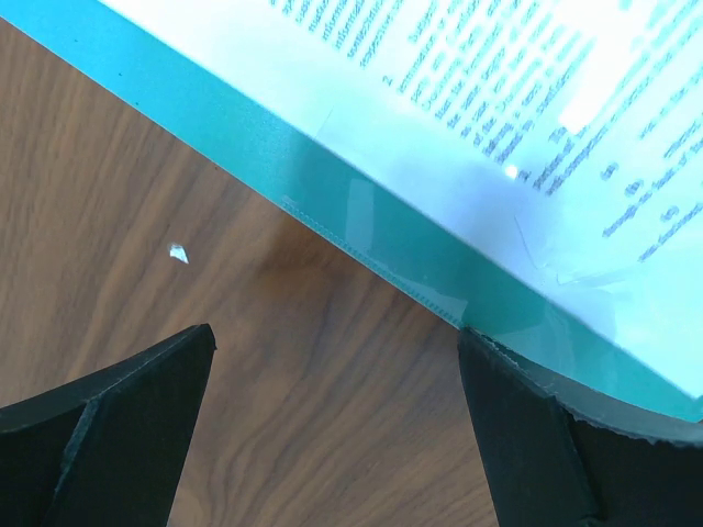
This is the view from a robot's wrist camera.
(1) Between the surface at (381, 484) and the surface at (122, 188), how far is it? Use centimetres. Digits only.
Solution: 16.3
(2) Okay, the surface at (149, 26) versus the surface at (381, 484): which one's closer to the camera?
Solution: surface at (149, 26)
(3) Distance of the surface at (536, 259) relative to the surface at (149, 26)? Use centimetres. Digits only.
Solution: 13.9
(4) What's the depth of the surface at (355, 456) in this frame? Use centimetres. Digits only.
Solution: 18.6
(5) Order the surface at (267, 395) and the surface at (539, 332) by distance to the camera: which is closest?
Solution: surface at (539, 332)
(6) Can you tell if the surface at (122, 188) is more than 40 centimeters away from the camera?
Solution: no
